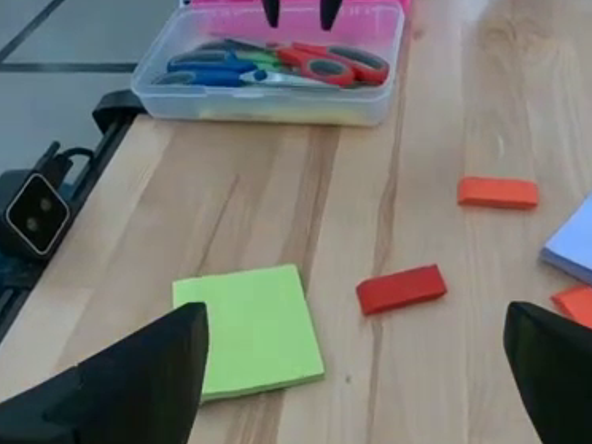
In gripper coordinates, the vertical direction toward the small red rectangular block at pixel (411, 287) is down.
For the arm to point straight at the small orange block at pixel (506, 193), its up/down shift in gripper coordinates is 3.7 cm down.
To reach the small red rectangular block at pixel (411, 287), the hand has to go right.
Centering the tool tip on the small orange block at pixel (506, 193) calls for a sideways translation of 12.0 cm right.
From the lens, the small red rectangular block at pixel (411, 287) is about 29.9 cm away.
